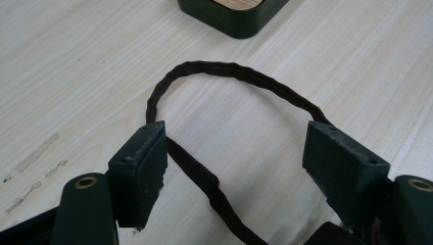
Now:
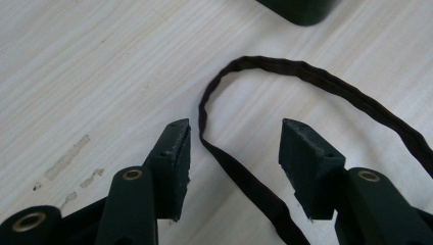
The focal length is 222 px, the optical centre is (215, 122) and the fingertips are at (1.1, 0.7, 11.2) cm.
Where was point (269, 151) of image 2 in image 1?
[208, 138]
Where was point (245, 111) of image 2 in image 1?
[189, 107]
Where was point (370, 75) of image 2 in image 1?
[294, 72]
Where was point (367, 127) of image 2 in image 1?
[290, 113]
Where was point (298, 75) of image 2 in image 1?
[234, 75]
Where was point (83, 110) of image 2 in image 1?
[56, 113]
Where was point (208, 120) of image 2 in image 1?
[158, 115]
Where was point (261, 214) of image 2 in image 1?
[199, 190]
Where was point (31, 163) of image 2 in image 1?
[5, 159]
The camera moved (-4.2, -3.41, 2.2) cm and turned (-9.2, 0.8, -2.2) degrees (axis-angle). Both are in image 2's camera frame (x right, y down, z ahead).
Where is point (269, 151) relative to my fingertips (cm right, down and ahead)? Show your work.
Same point in image 1: (208, 138)
Lens distortion: small
Corrected for the turn = (208, 138) rotated by (9.2, -0.8, 2.2) degrees = (205, 102)
Shift in x = 205 − 269 = -64 px
Pixels from centre = 205 − 215 = -10 px
Depth = (focal length × move right − pixels from centre × move ahead) / shift = (222 × (-4.2) − (-10) × 2.2) / (-64) = (-932.4 − (-22)) / (-64) = -910.4 / (-64) = 14.2 cm
Right of the camera = (x − centre x) × depth / focal length = (269 − 215) × 14.2 / 222 = 3.5 cm
Down from the camera = (y − centre y) × depth / focal length = (151 − 122) × 14.2 / 222 = 1.9 cm
From the fingertips = (right, down, depth) − fingertips = (3.5, 1.9, 14.2) − (1.1, 0.7, 11.2) = (2.4, 1.2, 3.0) cm
If I closed now, would that point be between the fingertips? no
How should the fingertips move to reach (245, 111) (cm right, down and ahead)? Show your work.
Same point in image 1: (189, 107)
Lens distortion: small
Corrected for the turn = (189, 107) rotated by (9.2, -0.8, 2.2) degrees = (186, 69)
Shift in x = 186 − 245 = -59 px
Pixels from centre = 186 − 215 = -29 px
Depth = (focal length × move right − pixels from centre × move ahead) / shift = (222 × (-4.2) − (-29) × 2.2) / (-59) = (-932.4 − (-63.8)) / (-59) = -868.6 / (-59) = 14.7 cm
Right of the camera = (x − centre x) × depth / focal length = (245 − 215) × 14.7 / 222 = 2.0 cm
Down from the camera = (y − centre y) × depth / focal length = (111 − 122) × 14.7 / 222 = -0.7 cm
From the fingertips = (right, down, depth) − fingertips = (2.0, -0.7, 14.7) − (1.1, 0.7, 11.2) = (0.9, -1.4, 3.5) cm
If I closed now, would that point be between the fingertips? no
